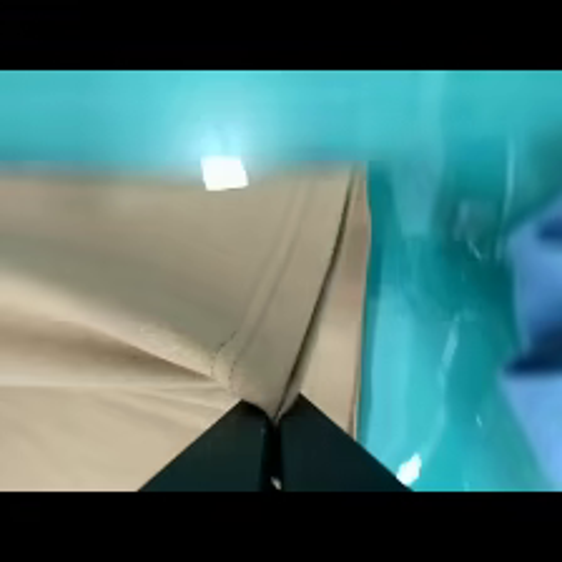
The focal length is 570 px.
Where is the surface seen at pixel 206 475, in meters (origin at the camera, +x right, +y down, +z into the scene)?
(-0.007, 0.031, 0.109)

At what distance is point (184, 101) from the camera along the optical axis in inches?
10.66

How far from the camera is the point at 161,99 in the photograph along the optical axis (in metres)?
0.273

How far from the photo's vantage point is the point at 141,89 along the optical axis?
0.273 metres

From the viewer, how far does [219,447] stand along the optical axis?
121 mm

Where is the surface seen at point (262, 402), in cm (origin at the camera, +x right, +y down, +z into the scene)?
(0.5, 2.3, 14.8)

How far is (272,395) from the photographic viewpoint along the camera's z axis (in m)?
0.155

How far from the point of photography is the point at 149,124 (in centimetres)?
27.8

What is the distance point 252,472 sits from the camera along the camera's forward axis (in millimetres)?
113

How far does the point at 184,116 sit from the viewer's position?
27.3 cm

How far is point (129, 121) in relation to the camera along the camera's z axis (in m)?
0.279

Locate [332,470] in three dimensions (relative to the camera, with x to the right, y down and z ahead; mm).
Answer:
(17, 30, 110)

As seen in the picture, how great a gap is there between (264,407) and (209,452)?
0.097ft
